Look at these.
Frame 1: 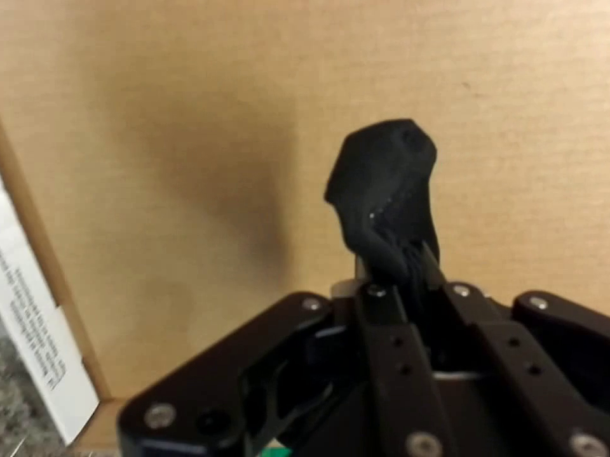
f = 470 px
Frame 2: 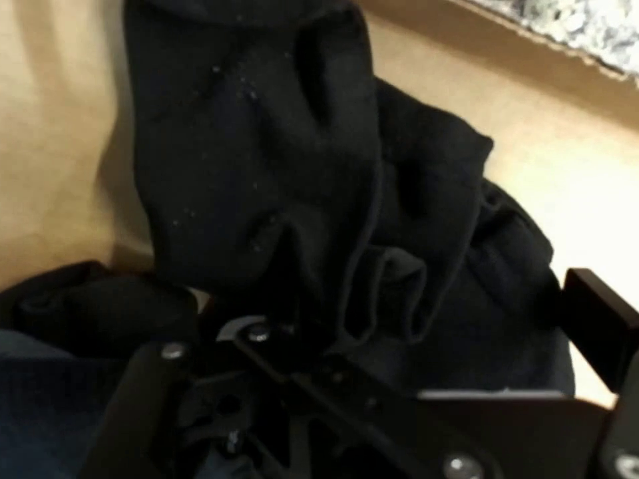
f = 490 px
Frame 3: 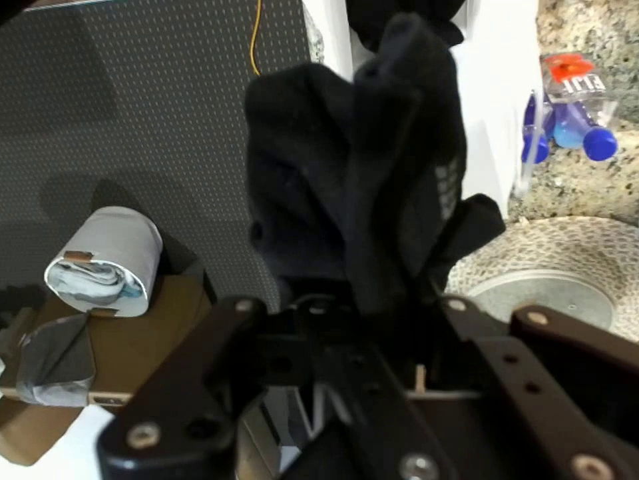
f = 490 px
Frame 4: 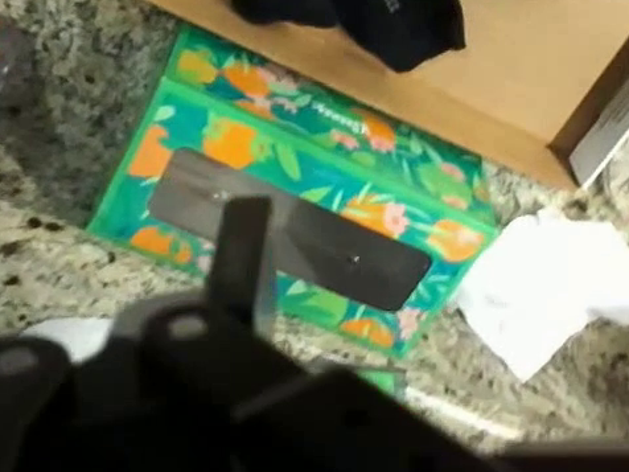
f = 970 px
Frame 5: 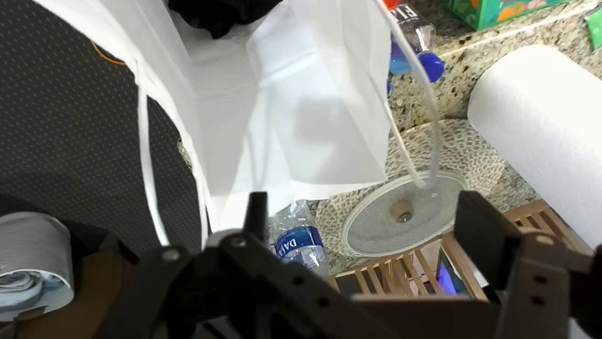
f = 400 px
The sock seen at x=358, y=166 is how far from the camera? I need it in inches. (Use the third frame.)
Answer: 4.5 in
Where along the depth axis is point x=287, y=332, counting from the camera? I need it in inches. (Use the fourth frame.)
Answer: 24.9 in
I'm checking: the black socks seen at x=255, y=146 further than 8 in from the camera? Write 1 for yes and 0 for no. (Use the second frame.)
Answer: 0
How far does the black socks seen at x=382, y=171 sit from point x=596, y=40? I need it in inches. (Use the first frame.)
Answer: 6.3 in
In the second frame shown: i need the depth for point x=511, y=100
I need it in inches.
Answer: 6.7 in
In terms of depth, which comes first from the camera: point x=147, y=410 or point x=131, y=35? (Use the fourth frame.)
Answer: point x=147, y=410
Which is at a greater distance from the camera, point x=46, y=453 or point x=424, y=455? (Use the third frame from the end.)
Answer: point x=46, y=453
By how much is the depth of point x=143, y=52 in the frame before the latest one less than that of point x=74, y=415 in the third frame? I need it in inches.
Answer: 57.8 in
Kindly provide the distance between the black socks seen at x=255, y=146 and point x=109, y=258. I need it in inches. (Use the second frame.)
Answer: 3.1 in
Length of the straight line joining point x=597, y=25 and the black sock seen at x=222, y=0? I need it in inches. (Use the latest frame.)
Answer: 20.1 in
